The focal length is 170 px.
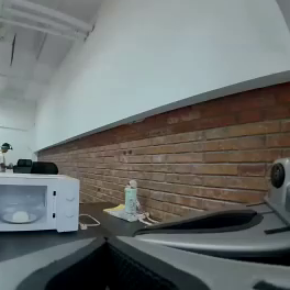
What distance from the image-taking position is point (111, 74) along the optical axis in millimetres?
1407

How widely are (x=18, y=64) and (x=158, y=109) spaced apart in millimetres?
3583

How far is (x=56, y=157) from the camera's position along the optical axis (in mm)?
2785

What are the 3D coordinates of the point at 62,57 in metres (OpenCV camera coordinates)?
(-1.541, -1.770, 2.804)

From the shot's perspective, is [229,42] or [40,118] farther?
[40,118]

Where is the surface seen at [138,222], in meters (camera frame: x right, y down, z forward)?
(-0.029, 0.465, 0.947)

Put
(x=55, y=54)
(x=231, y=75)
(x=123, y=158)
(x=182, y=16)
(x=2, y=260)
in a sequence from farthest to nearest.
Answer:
(x=55, y=54)
(x=123, y=158)
(x=182, y=16)
(x=231, y=75)
(x=2, y=260)

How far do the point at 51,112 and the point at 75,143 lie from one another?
1.321 metres

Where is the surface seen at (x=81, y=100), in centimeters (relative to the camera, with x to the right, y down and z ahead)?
(-72.4, -53.9, 183.2)

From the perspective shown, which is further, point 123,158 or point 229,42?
point 123,158

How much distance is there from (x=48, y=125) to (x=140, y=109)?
2.657 metres

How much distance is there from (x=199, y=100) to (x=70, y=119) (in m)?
1.717

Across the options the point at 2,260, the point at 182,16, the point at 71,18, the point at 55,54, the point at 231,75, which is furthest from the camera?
the point at 55,54

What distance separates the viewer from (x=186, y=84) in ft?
2.844

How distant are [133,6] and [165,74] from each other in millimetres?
868

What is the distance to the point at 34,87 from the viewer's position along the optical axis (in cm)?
370.8

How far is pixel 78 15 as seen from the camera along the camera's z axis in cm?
193.5

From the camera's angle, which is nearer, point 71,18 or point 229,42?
point 229,42

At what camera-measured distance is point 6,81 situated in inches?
127.54

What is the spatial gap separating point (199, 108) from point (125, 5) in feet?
4.236

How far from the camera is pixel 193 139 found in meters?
0.951

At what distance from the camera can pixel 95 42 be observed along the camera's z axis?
69.73 inches

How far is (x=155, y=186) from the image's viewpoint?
1.098 metres
